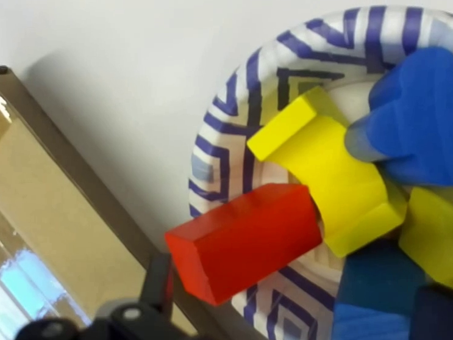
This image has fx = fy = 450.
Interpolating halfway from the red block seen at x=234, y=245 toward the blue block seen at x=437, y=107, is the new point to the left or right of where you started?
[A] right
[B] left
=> [A]
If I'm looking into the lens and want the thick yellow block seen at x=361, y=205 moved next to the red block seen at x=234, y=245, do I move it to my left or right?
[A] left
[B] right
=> [B]
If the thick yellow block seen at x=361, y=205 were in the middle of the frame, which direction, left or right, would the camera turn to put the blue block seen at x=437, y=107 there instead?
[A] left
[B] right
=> [B]
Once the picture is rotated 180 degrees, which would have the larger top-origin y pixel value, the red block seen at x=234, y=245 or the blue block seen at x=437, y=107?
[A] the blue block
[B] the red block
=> [A]
